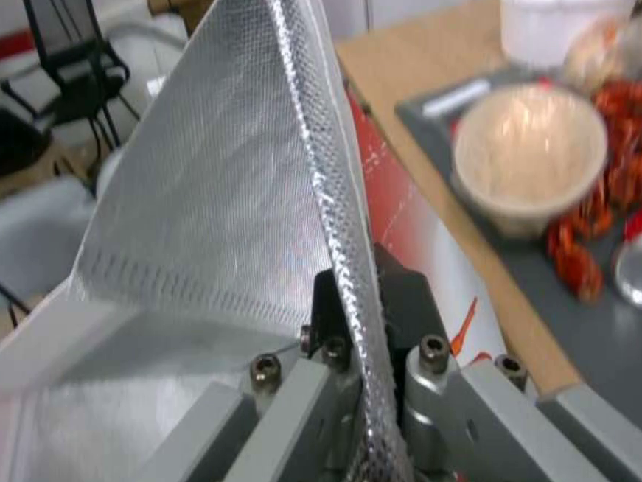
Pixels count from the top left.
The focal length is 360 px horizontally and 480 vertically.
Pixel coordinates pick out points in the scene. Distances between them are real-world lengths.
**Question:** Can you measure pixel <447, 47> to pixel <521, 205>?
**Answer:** 51.6 cm.

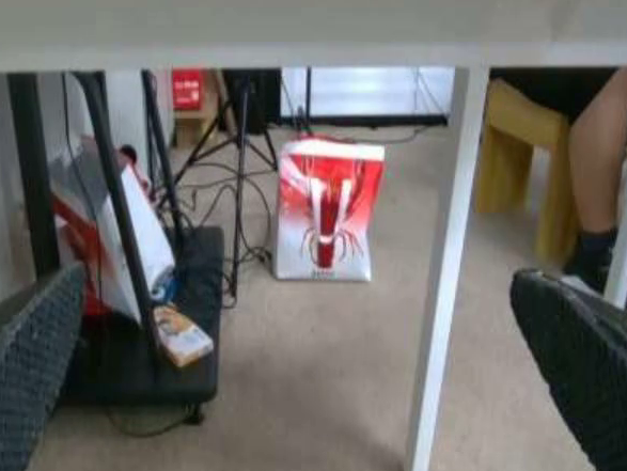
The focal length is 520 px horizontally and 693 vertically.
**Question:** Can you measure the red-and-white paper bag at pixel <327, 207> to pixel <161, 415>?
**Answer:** 64.4 cm.

